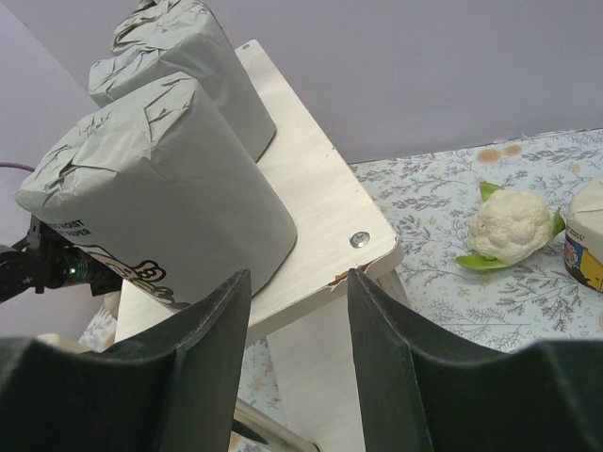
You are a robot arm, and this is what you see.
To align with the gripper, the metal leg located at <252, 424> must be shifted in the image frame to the right.
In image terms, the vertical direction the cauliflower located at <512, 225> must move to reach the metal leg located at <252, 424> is down.
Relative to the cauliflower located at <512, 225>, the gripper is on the left.
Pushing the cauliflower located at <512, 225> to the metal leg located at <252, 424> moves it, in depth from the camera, closer
